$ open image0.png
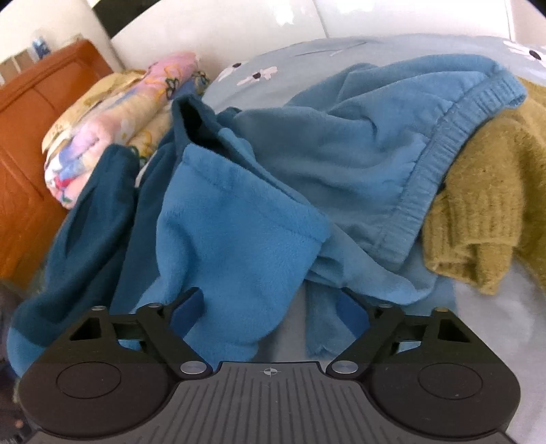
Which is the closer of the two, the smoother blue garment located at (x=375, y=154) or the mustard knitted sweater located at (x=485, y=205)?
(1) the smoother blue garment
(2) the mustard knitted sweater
(2)
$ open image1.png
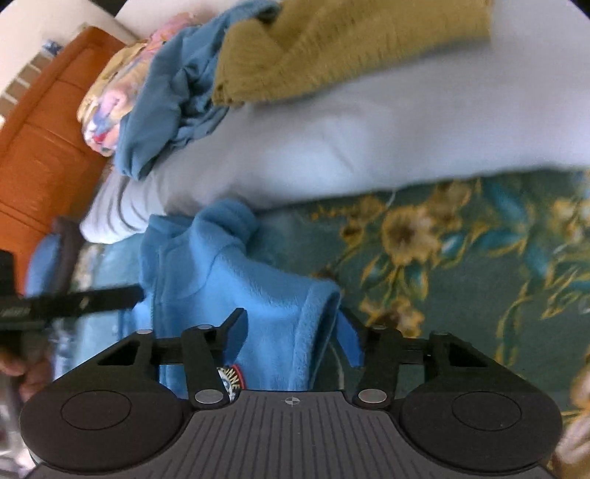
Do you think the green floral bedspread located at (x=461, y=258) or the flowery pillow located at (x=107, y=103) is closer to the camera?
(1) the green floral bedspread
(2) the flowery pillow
(1)
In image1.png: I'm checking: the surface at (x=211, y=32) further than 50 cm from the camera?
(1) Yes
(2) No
(2)
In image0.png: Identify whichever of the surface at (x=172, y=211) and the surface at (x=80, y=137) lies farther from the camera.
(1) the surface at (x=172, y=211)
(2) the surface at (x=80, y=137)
(2)
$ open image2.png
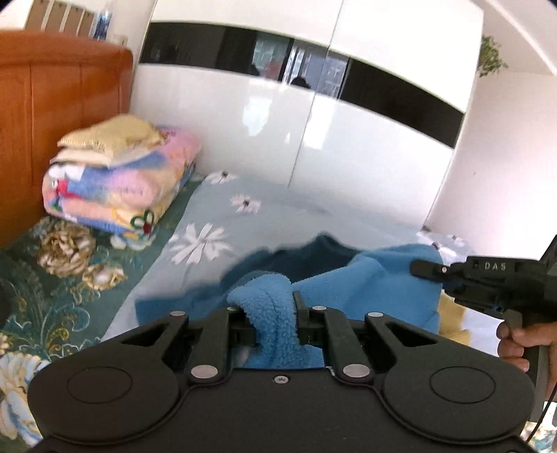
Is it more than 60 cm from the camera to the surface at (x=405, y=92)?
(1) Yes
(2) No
(1)
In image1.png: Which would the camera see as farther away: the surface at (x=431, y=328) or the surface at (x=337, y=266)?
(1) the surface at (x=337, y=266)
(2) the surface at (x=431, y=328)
(1)
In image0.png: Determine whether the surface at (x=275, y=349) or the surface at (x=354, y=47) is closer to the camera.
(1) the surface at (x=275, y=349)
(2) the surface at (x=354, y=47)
(1)
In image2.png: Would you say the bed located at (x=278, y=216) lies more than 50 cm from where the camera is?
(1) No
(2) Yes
(2)
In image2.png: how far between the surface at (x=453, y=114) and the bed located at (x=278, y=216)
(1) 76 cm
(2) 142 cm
(2)
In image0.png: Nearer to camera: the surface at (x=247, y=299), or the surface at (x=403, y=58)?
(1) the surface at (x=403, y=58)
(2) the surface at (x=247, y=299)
(2)
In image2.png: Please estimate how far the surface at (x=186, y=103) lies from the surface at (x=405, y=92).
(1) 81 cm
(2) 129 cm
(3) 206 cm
(2)
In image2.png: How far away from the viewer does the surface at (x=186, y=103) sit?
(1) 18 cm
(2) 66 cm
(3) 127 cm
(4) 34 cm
(3)
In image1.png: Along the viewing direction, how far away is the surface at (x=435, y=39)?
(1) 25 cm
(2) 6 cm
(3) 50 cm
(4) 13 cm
(4)
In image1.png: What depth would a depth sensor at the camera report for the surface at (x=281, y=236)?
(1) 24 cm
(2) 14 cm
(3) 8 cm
(1)
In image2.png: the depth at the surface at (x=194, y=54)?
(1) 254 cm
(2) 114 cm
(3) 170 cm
(2)
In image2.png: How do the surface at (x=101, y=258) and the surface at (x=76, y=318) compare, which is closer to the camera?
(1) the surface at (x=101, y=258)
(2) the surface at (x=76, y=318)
(2)
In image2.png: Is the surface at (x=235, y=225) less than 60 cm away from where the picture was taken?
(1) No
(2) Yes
(1)
